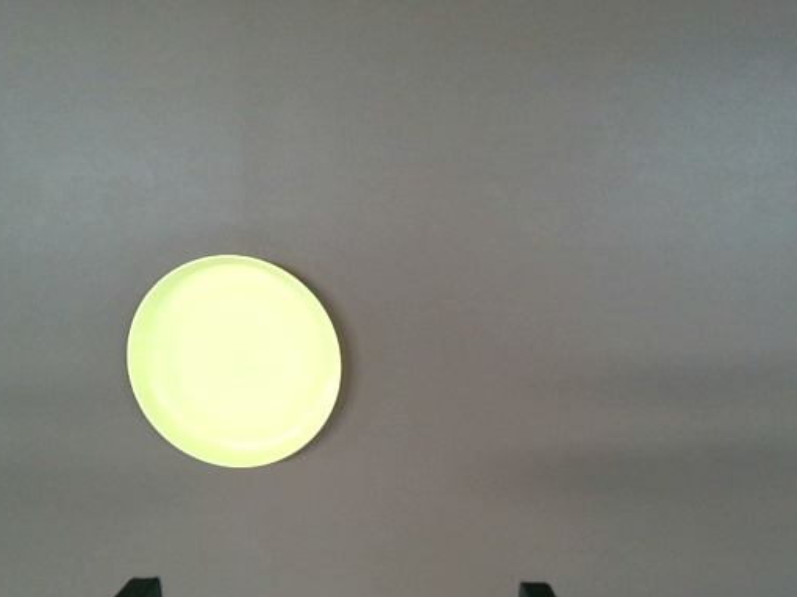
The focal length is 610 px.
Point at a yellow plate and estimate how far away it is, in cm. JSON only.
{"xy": [232, 352], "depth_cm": 52.9}
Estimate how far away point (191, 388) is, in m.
0.536
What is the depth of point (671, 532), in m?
0.549
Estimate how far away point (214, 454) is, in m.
0.543
